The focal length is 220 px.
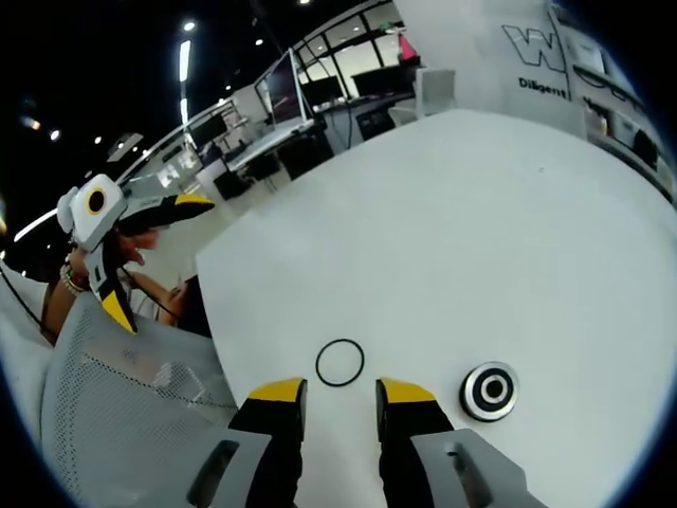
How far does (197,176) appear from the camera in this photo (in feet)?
9.561

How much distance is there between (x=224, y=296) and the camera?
292 mm

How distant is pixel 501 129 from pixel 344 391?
783mm

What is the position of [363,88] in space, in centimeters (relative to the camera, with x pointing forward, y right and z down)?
(263.2, 34.9, -285.7)

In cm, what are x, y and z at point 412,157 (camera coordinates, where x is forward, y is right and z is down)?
(41.7, 15.2, -24.3)

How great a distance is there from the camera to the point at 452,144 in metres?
0.421

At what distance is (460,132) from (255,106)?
563.5 cm

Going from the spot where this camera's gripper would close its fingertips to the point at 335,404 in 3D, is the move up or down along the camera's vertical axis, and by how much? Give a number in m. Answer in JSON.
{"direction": "down", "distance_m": 0.044}

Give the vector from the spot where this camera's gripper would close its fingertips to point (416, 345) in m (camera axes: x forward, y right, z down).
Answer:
(0.042, 0.057, -0.001)

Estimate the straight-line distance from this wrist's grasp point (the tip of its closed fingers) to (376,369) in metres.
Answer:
0.049

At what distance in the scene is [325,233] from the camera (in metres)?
0.312

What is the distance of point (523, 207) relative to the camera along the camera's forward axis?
22.4cm

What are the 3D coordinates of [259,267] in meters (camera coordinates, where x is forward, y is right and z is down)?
(0.310, -0.118, -0.005)

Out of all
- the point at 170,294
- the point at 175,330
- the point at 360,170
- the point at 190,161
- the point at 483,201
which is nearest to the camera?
the point at 175,330

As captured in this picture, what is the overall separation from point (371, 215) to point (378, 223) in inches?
0.94

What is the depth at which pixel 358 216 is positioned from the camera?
1.039ft

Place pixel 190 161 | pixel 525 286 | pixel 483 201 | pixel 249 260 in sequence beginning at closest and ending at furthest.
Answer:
1. pixel 525 286
2. pixel 483 201
3. pixel 249 260
4. pixel 190 161

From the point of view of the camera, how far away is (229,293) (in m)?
0.294

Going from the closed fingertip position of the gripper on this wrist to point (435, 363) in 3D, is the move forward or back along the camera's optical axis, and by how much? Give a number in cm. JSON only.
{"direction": "forward", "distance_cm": 2.6}

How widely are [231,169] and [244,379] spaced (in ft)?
1.667

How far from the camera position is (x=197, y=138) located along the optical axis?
248.2 centimetres

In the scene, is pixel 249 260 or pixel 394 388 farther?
pixel 249 260

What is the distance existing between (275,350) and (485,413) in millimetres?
190

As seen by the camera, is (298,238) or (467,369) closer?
(467,369)

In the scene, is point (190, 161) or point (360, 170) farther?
point (190, 161)

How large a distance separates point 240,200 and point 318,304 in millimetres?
3439

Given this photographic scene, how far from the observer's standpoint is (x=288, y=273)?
27.9 centimetres
